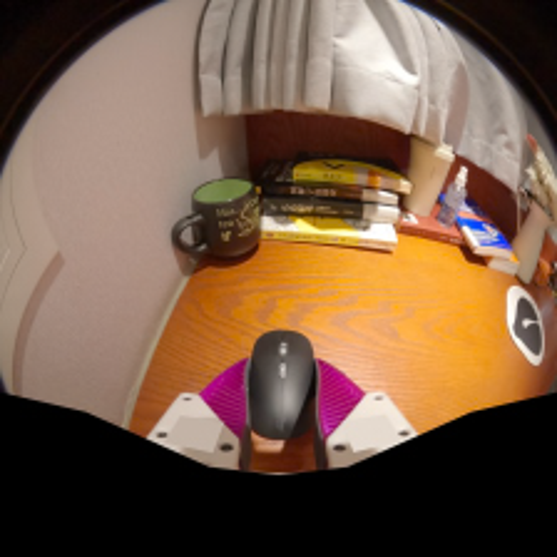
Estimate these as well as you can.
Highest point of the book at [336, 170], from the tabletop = 9.5 cm
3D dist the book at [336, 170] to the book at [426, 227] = 19.6 cm
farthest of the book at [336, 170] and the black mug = the book
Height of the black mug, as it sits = 10.0 cm
